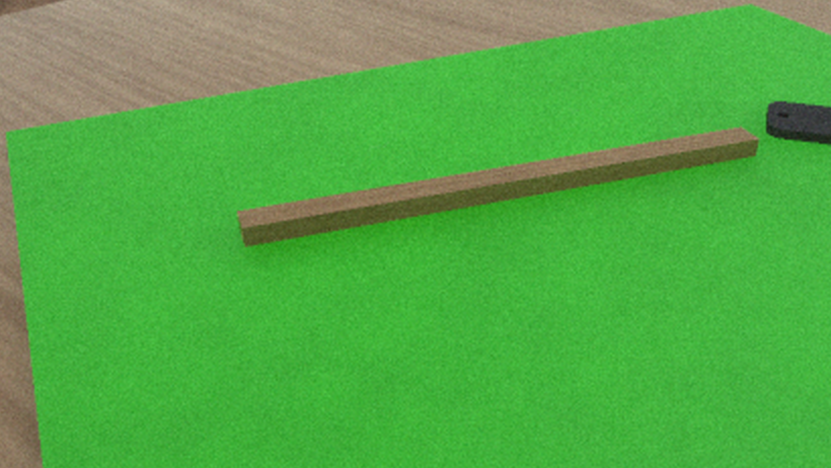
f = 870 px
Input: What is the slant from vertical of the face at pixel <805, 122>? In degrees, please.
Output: Approx. 89 deg.
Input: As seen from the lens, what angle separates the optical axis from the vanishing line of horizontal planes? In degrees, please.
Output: Approx. 31 deg.
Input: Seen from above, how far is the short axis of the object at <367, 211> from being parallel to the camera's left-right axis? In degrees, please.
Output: Approx. 73 deg.
